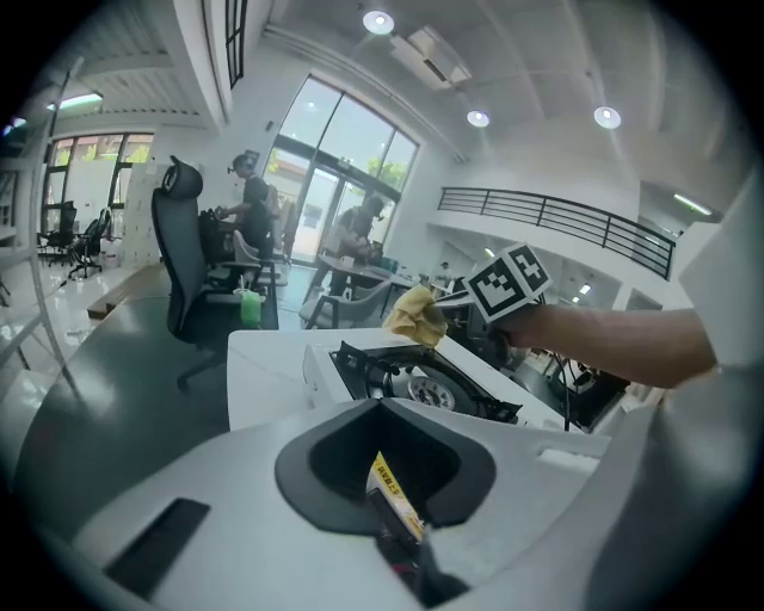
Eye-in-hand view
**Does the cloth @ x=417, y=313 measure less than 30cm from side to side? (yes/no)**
Yes

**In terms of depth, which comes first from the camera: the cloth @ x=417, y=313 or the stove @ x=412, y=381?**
The stove

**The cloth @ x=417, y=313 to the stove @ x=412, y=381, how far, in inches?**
5.1in

